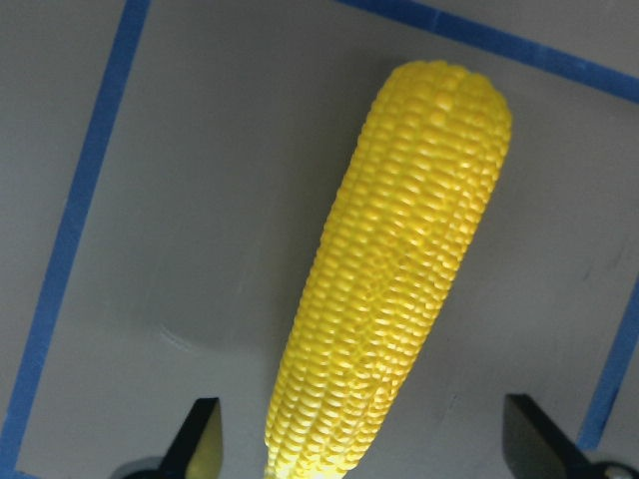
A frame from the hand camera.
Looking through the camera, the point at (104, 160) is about 0.190 m away.
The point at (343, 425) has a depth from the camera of 0.158 m.
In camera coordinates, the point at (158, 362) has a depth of 0.195 m.
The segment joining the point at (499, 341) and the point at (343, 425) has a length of 0.080 m.
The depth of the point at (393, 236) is 0.149 m.
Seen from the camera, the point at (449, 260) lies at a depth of 0.155 m.
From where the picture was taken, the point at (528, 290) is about 0.195 m away.
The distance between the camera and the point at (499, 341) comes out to 0.196 m.
